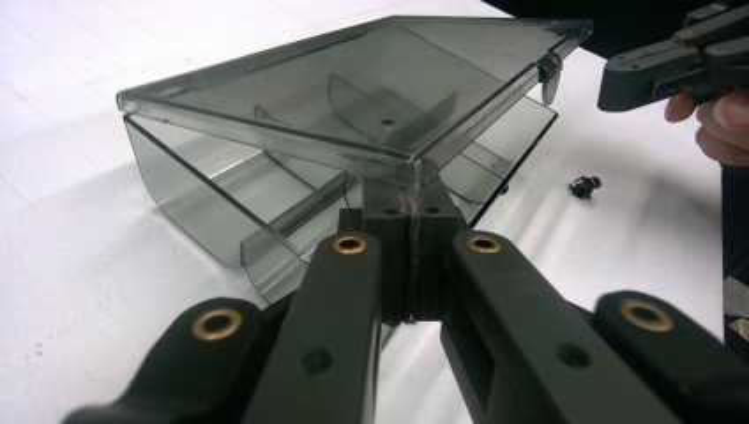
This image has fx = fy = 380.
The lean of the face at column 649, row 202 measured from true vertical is 90°.
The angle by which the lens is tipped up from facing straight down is 44°.
